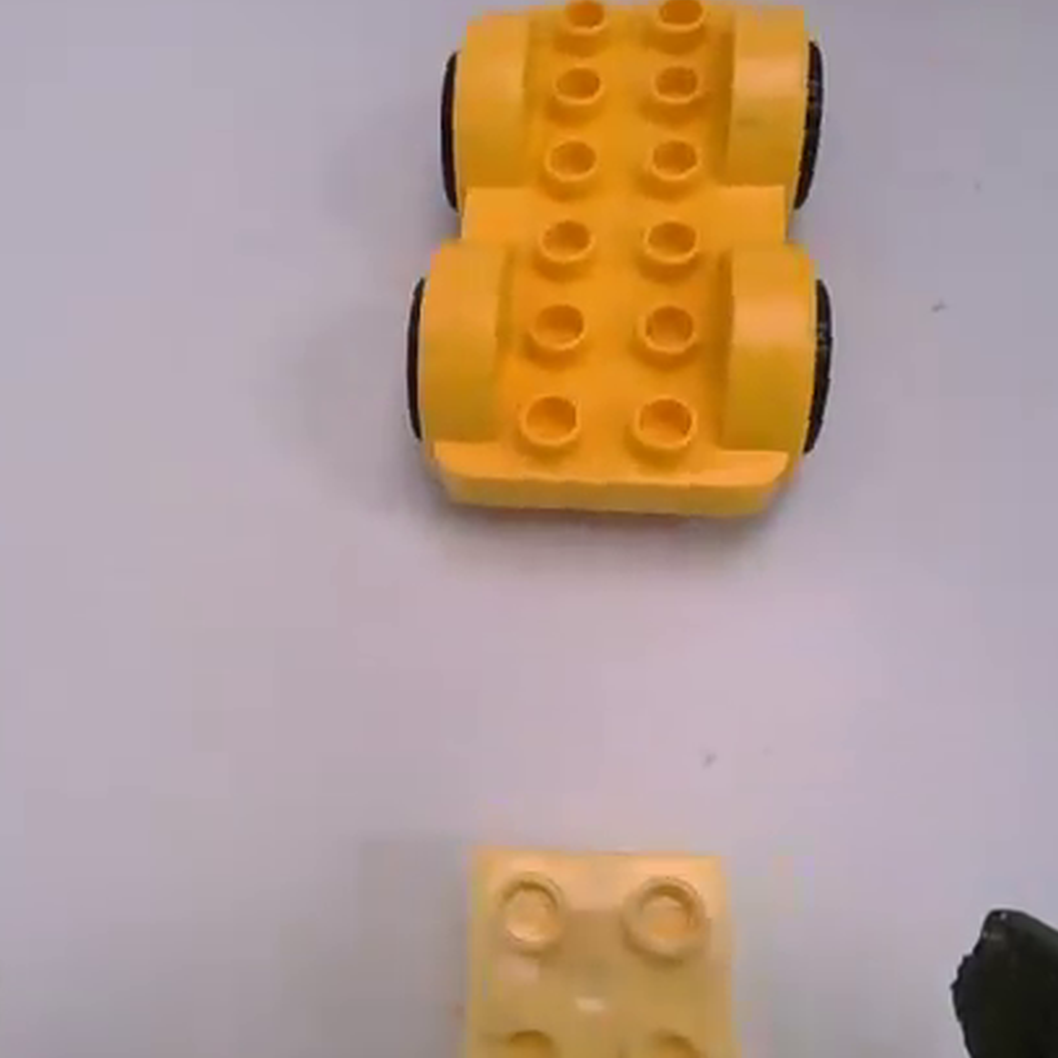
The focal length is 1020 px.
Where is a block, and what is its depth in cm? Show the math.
Pixel: (600, 1025)
Edge pixels: (465, 1029), (732, 1029)
Span in pixels = 732 - 465 = 267 px
True span ≈ 3.1 cm
Depth = focal length · true span / span in pixels = 1020 · 3.1 / 267 = 11.8 cm
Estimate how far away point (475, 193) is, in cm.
16.6
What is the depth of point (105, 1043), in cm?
14.4
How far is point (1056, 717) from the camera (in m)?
0.145
